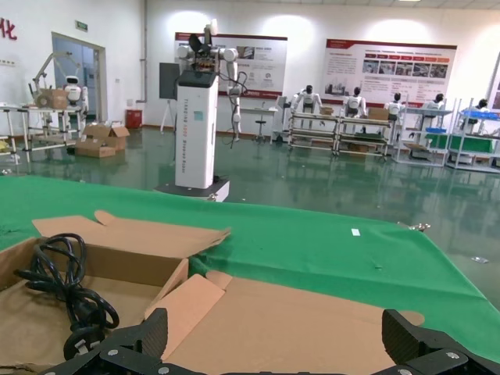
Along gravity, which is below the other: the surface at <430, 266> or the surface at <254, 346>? The surface at <430, 266>.
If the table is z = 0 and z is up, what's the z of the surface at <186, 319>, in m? 0.036 m.
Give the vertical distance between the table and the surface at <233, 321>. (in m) 0.019 m.
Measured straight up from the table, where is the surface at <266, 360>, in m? 0.029 m.
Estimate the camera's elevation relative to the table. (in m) 0.280 m.
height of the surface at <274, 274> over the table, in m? 0.000 m.
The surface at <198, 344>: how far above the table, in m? 0.031 m.
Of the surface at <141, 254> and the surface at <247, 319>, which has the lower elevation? The surface at <247, 319>.
